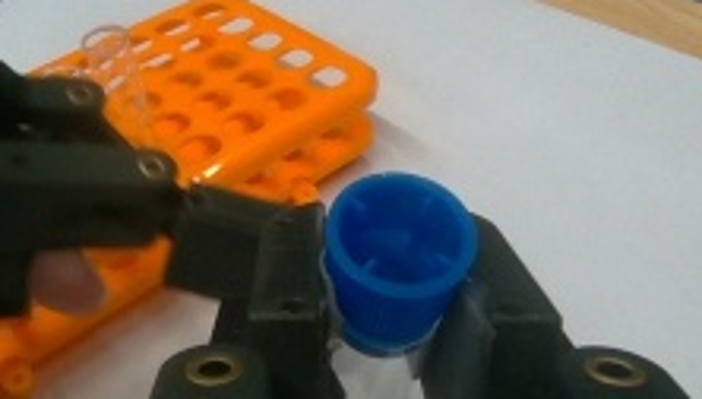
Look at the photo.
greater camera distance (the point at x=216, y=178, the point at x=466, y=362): the point at x=216, y=178
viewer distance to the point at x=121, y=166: 5 inches
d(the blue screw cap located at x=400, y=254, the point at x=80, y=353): 8 inches
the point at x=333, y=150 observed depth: 12 inches
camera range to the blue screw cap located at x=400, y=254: 4 inches
